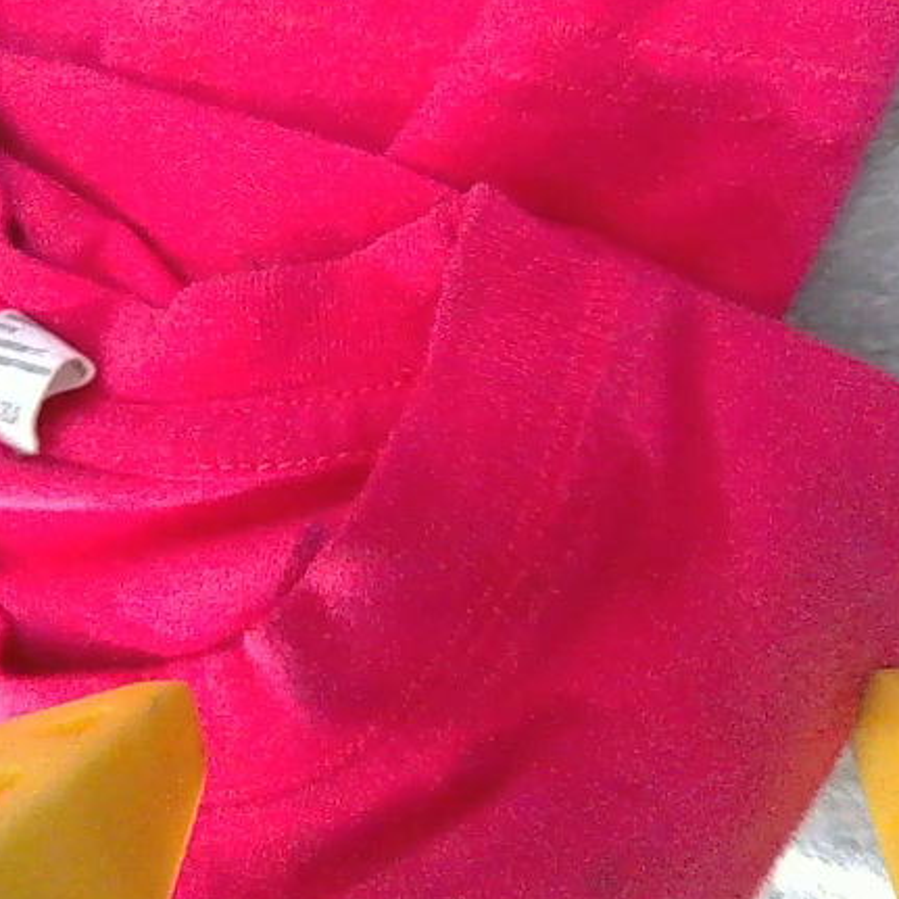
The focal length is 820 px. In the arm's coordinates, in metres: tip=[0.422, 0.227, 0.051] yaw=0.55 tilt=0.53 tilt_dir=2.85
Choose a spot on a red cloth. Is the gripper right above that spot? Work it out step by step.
Red cloth: at (528, 553)
Going straight down, the gripper lands at: (540, 703)
Gap right in the image ≈ 0.000 m
Gap up in the image ≈ 0.019 m
Image right, in the arm's axes = (cos(yaw), sin(yaw)) = (cos(0.55), sin(0.55)) = (0.853, 0.523)
Image up, in the arm's axes = (-sin(yaw), cos(yaw)) = (-0.523, 0.853)
Move = gap right · image right + gap up · image up = 0.000 · (0.853, 0.523) + 0.019 · (-0.523, 0.853) = (-0.010, 0.016) m
Goal = tip + move = (0.422, 0.227) + (-0.010, 0.016) = (0.412, 0.243) m
Distance to move = √((-0.010)² + 0.016²) = 0.019 m
Lined up (within 0.02 m)? 0.019 < 0.02, so yes
